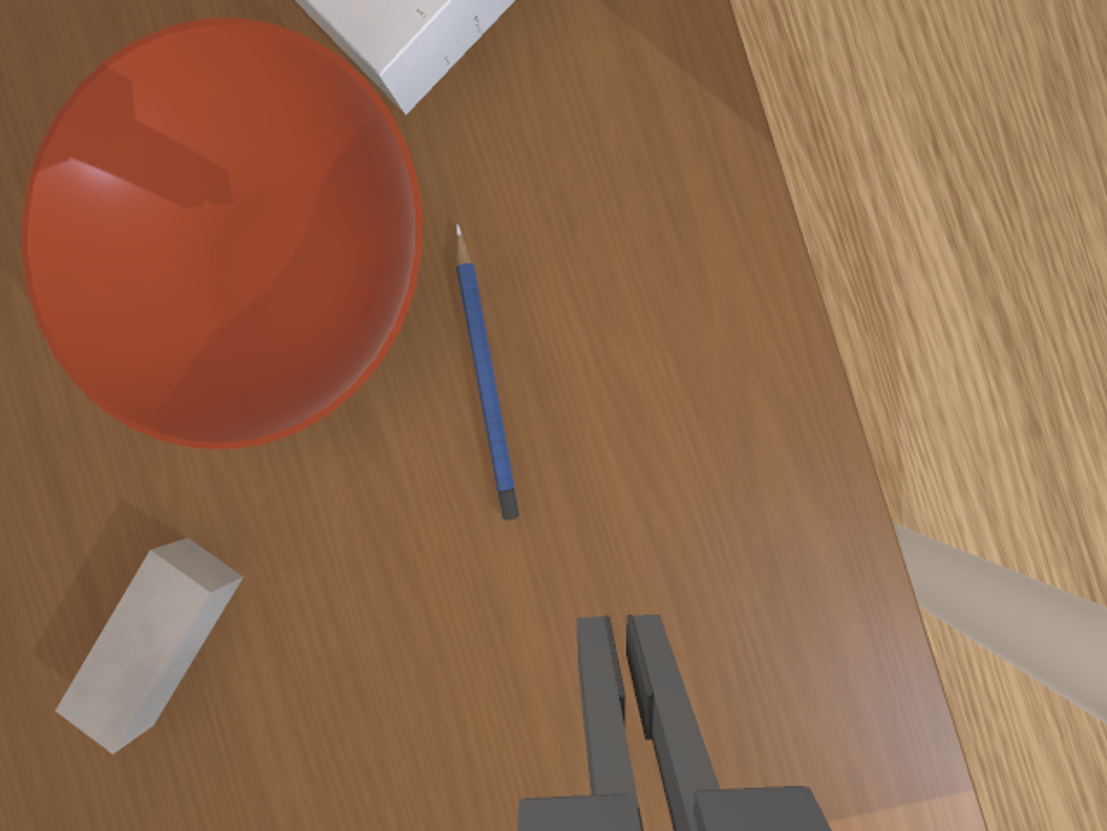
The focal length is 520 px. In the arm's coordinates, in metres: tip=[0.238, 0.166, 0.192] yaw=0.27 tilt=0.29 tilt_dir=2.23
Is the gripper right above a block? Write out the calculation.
Block: pixel (149, 643)
Where the gripper would land: (609, 511)
Error right in the image ≈ -0.222 m
Error up in the image ≈ -0.058 m
Image right, in the arm's axes = (cos(yaw), sin(yaw)) = (cos(0.27), sin(0.27)) = (0.964, 0.267)
Image up, in the arm's axes = (-sin(yaw), cos(yaw)) = (-0.267, 0.964)
Move = error right × image right + error up × image up = -0.222 × (0.964, 0.267) + (-0.058) × (-0.267, 0.964) = (-0.199, -0.115) m
New position = tip + move = (0.238, 0.166) + (-0.199, -0.115) = (0.039, 0.051) m
Distance to move = √((-0.199)² + (-0.115)²) = 0.230 m
Lined up (within 0.02 m)? 0.230 ≥ 0.02, so no
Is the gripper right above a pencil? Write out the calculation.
Pencil: pixel (486, 381)
Where the gripper would land: (609, 511)
Error right in the image ≈ -0.057 m
Error up in the image ≈ 0.065 m
Image right, in the arm's axes = (cos(yaw), sin(yaw)) = (cos(0.27), sin(0.27)) = (0.964, 0.267)
Image up, in the arm's axes = (-sin(yaw), cos(yaw)) = (-0.267, 0.964)
Move = error right × image right + error up × image up = -0.057 × (0.964, 0.267) + 0.065 × (-0.267, 0.964) = (-0.072, 0.047) m
New position = tip + move = (0.238, 0.166) + (-0.072, 0.047) = (0.166, 0.213) m
Distance to move = √((-0.072)² + 0.047²) = 0.086 m
Lined up (within 0.02 m)? 0.086 ≥ 0.02, so no
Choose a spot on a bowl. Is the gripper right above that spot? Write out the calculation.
Bowl: pixel (222, 232)
Where the gripper would land: (609, 511)
Error right in the image ≈ -0.192 m
Error up in the image ≈ 0.145 m
Image right, in the arm's axes = (cos(yaw), sin(yaw)) = (cos(0.27), sin(0.27)) = (0.964, 0.267)
Image up, in the arm's axes = (-sin(yaw), cos(yaw)) = (-0.267, 0.964)
Move = error right × image right + error up × image up = -0.192 × (0.964, 0.267) + 0.145 × (-0.267, 0.964) = (-0.224, 0.089) m
New position = tip + move = (0.238, 0.166) + (-0.224, 0.089) = (0.014, 0.255) m
Distance to move = √((-0.224)² + 0.089²) = 0.241 m
Lined up (within 0.02 m)? 0.241 ≥ 0.02, so no
